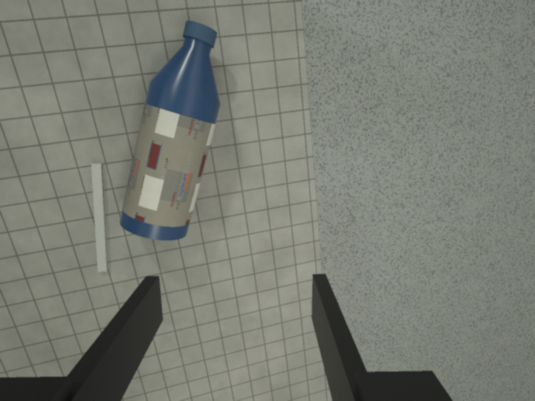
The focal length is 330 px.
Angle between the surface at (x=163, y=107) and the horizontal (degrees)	27°
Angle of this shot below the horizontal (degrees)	70°
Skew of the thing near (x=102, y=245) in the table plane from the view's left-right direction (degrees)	85°
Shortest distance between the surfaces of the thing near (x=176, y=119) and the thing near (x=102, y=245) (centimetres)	2.9 cm
